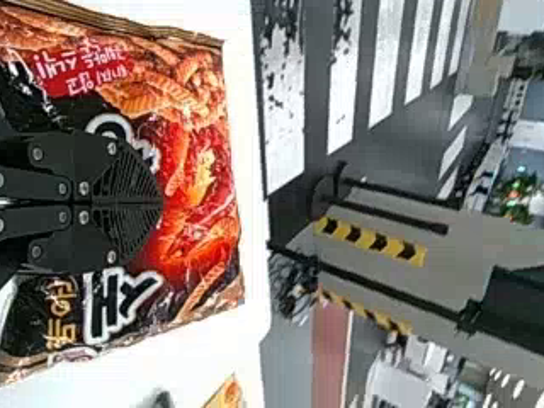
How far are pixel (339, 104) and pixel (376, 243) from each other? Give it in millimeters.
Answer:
approx. 1006mm
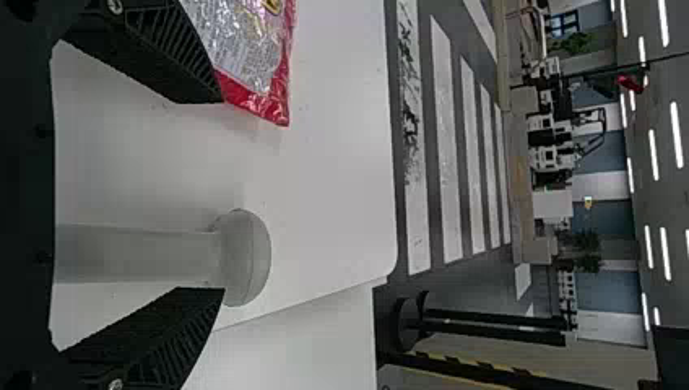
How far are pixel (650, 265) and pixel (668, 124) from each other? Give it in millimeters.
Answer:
approx. 4875mm
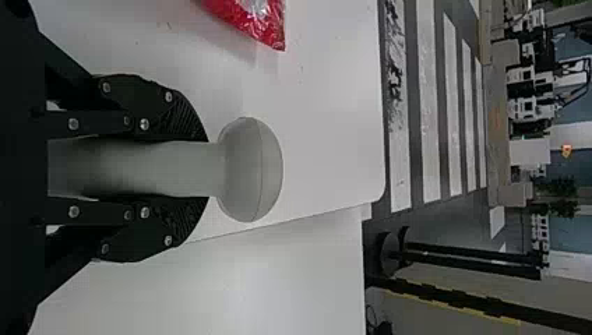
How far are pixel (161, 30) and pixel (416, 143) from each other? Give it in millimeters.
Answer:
approx. 2805mm
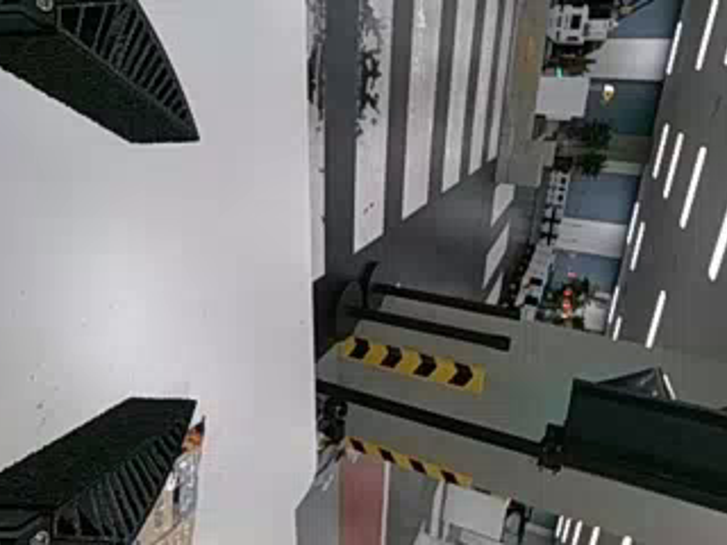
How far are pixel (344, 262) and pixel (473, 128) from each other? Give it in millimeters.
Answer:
approx. 2772mm
